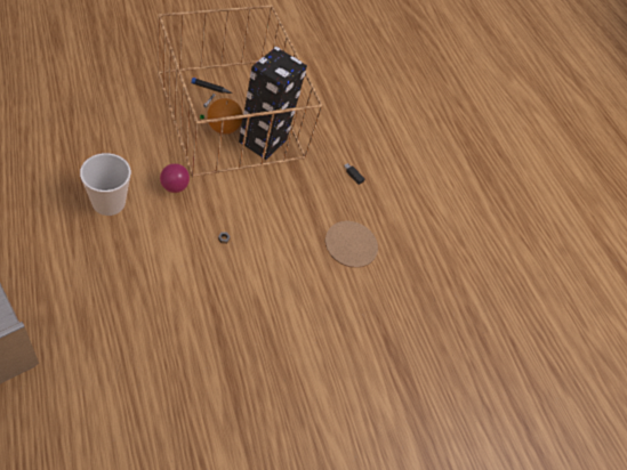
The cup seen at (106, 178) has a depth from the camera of 109 centimetres.
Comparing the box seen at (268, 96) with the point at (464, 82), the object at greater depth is the point at (464, 82).
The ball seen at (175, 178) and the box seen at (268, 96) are 23 centimetres apart.
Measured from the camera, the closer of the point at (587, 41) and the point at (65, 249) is the point at (65, 249).
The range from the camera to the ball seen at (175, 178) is 110 centimetres.
